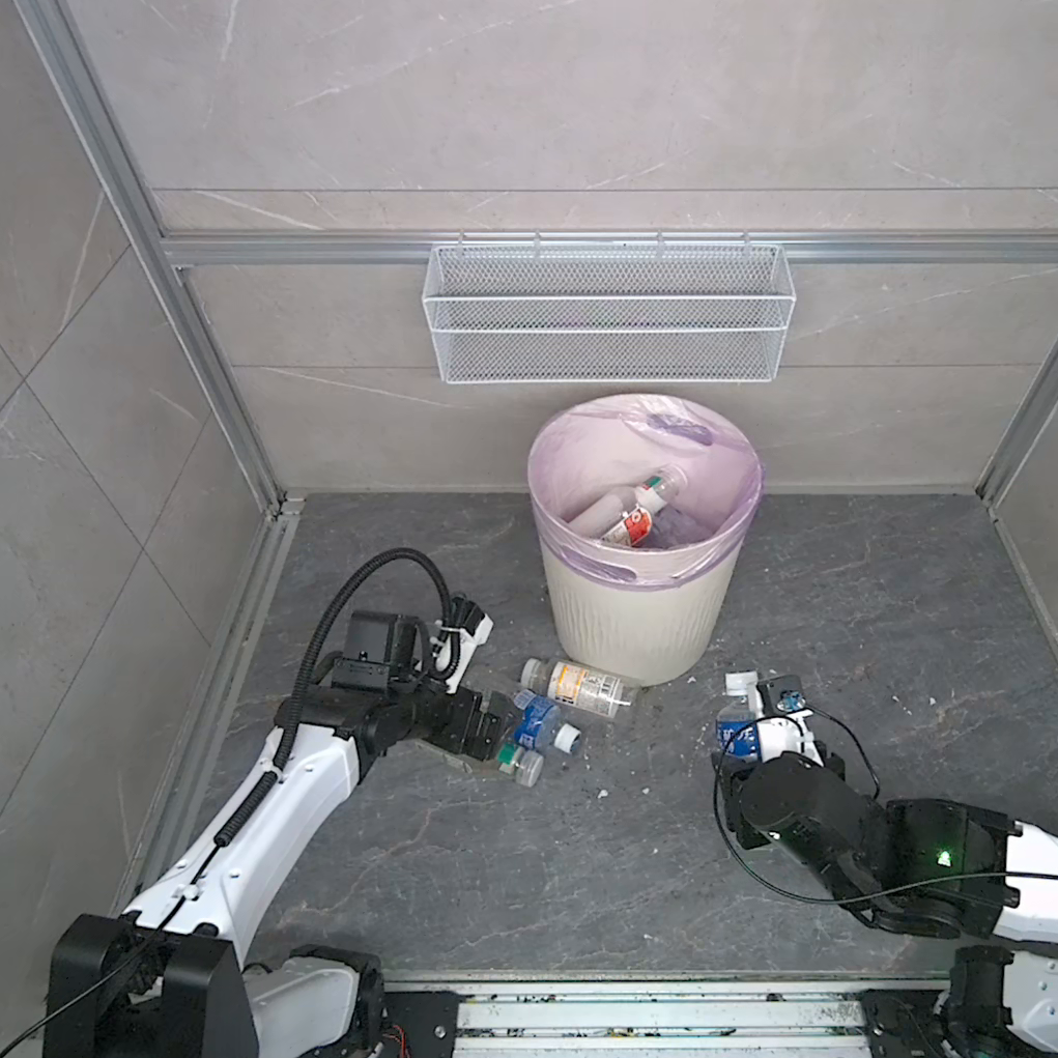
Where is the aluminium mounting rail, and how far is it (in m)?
(771, 1029), 0.765 m
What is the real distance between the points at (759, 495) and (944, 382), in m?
0.487
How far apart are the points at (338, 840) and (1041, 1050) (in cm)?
72.0
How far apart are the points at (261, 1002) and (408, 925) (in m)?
0.317
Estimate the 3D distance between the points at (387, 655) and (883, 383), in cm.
82.8
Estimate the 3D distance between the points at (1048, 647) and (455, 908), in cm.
89.5
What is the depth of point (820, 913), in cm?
82.9
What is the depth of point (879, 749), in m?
0.949
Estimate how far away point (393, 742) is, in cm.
64.6
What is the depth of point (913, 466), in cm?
123.6
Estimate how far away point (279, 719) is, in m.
0.581
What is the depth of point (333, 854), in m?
0.870
